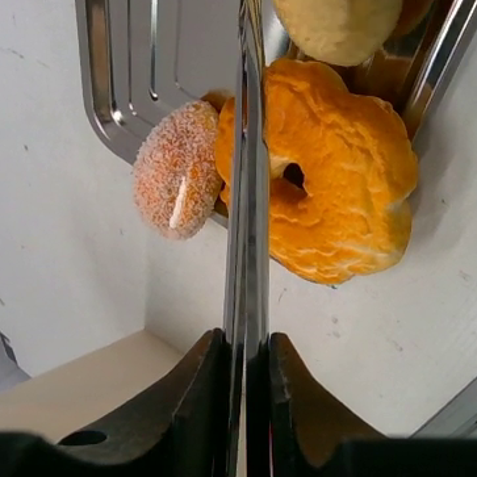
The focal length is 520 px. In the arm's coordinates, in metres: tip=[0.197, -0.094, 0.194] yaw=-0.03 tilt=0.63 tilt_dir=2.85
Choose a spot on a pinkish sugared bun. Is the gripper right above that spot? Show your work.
Pinkish sugared bun: pixel (176, 176)
Where the gripper would land: (466, 119)
Offset right in the picture ~ -0.163 m
Offset up in the picture ~ -0.066 m
Picture right, in the arm's axes = (cos(yaw), sin(yaw)) = (cos(-0.03), sin(-0.03)) = (1.000, -0.030)
Picture up, in the arm's axes = (-sin(yaw), cos(yaw)) = (0.030, 1.000)
Move = offset right * picture right + offset up * picture up = -0.163 * (1.000, -0.030) + (-0.066) * (0.030, 1.000) = (-0.165, -0.061) m
Goal = tip + move = (0.197, -0.094) + (-0.165, -0.061) = (0.032, -0.155) m
Distance to move = sqrt((-0.165)**2 + (-0.061)**2) = 0.176 m
Lined up (within 0.02 m)? 0.176 >= 0.02, so no
